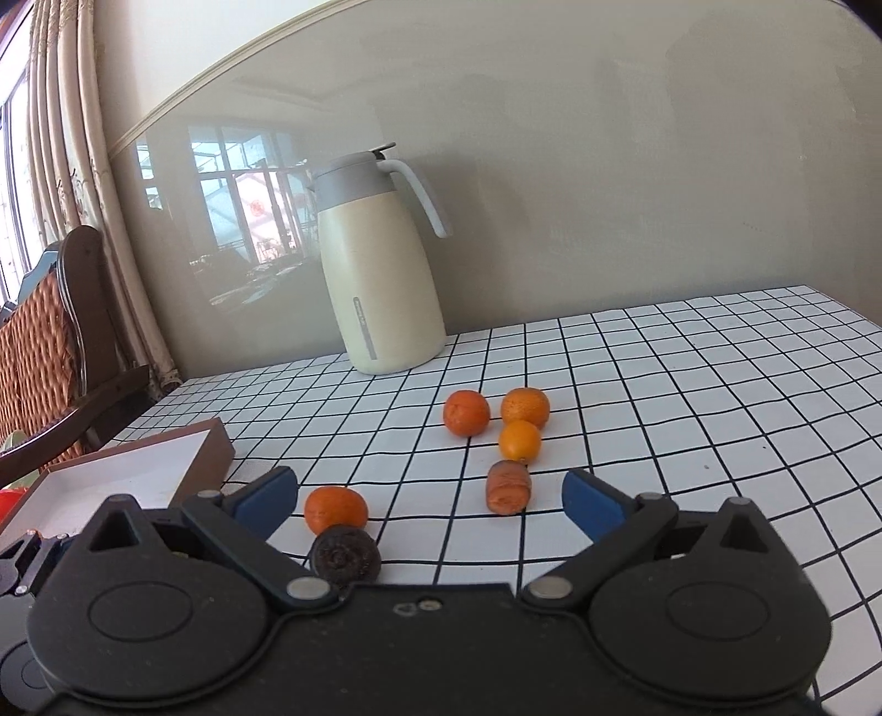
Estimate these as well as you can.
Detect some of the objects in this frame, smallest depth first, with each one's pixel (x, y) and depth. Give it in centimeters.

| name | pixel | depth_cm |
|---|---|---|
| dark purple round fruit | [343, 556] | 21.0 |
| reddish brown fruit | [508, 491] | 23.4 |
| small yellow-orange fruit | [520, 441] | 27.6 |
| cream thermos jug | [383, 297] | 46.4 |

